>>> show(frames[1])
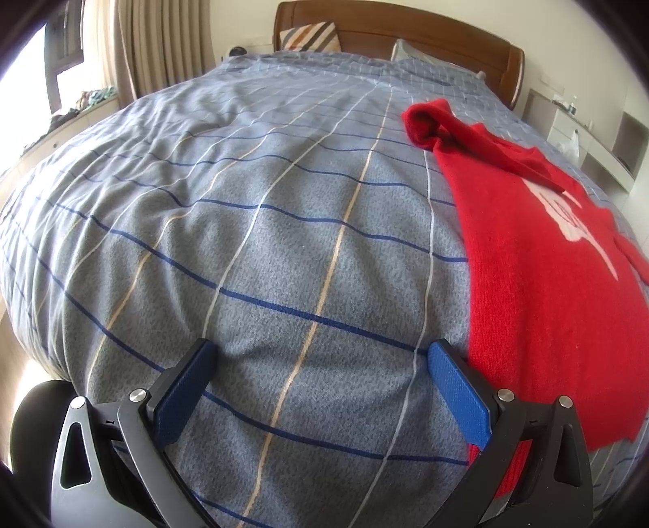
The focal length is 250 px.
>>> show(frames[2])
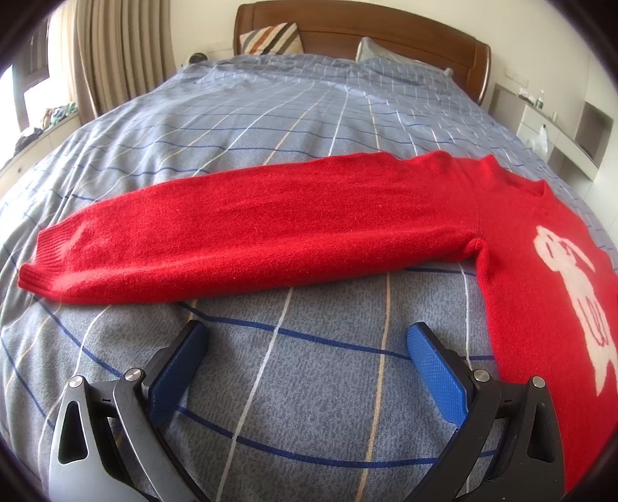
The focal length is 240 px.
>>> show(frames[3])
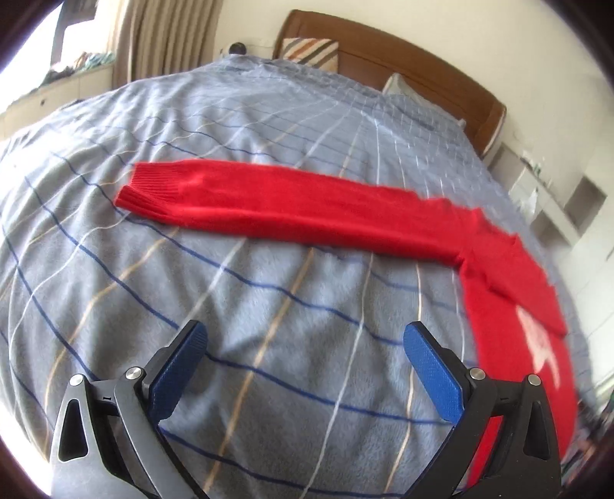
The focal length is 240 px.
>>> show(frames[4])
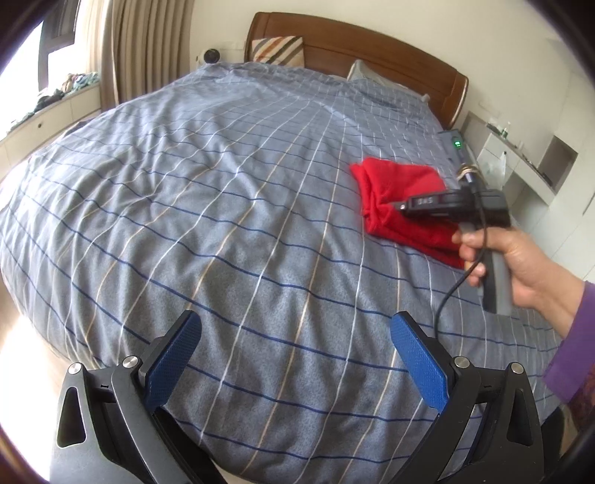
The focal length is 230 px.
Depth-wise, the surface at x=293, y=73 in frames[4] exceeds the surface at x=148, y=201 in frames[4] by 31.1 in.
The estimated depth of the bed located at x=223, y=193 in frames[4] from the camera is 11.1 in.
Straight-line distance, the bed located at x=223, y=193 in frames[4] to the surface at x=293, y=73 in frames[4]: 47.0 in.
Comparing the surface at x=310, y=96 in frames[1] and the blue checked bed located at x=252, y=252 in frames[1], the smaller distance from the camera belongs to the blue checked bed located at x=252, y=252 in frames[1].
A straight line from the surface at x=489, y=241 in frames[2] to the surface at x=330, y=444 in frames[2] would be 6.1 in long.
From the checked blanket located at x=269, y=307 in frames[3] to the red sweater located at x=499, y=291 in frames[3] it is 10.0 in.
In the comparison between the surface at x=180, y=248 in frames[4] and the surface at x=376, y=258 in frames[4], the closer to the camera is the surface at x=180, y=248 in frames[4].
